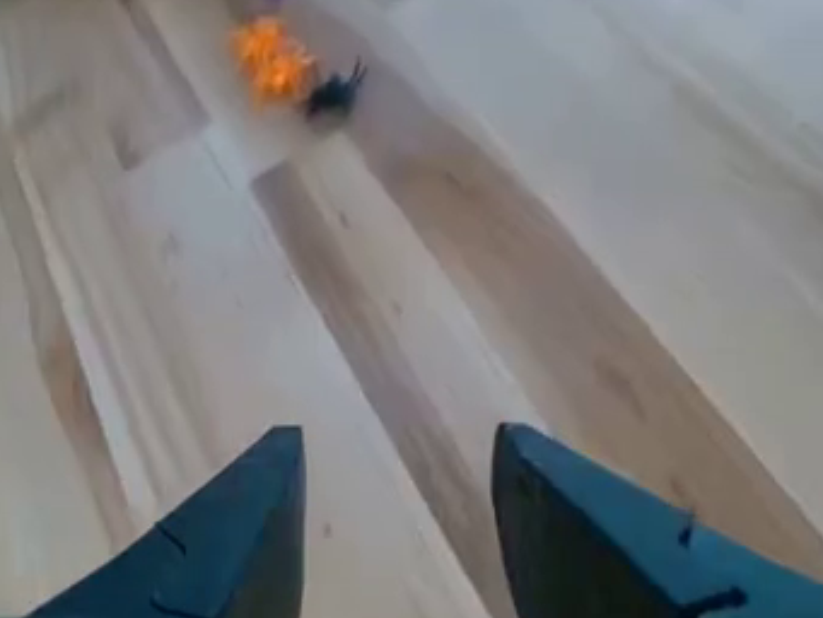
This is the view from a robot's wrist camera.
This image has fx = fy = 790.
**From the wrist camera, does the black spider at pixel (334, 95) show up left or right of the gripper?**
Left

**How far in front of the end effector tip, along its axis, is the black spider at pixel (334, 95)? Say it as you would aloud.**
Twenty-four centimetres

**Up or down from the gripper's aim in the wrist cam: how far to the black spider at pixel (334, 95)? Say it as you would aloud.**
Up by three centimetres

